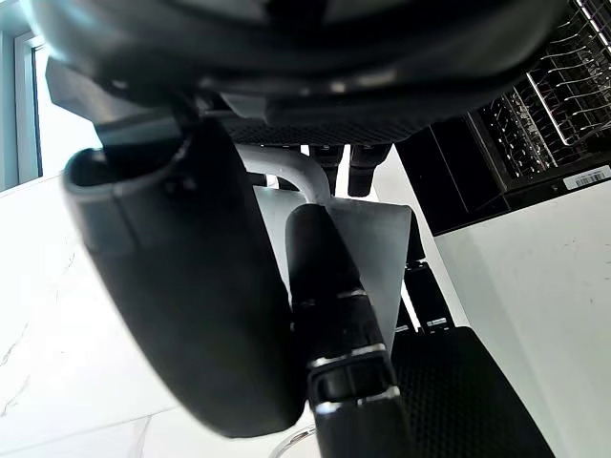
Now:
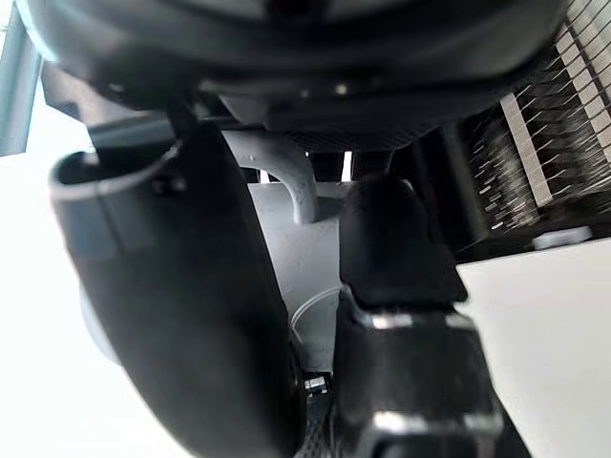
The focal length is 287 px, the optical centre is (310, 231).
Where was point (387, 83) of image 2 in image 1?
on the gripper
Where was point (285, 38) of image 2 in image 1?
on the gripper
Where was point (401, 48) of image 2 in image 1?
on the gripper
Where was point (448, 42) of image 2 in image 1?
on the gripper
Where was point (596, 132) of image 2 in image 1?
out of view
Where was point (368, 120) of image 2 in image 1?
on the gripper
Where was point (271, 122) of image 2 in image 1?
on the gripper
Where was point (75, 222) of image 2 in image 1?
moved
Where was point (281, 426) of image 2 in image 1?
on the gripper
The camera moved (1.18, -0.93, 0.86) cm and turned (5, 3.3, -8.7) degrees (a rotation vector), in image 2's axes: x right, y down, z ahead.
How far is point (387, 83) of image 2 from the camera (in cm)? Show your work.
Match in image 1: it moves with the camera, so can't triangulate
Depth by eye: about 4.6 cm
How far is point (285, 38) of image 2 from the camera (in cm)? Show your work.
Match in image 1: it moves with the camera, so can't triangulate
Depth by eye: about 4.0 cm
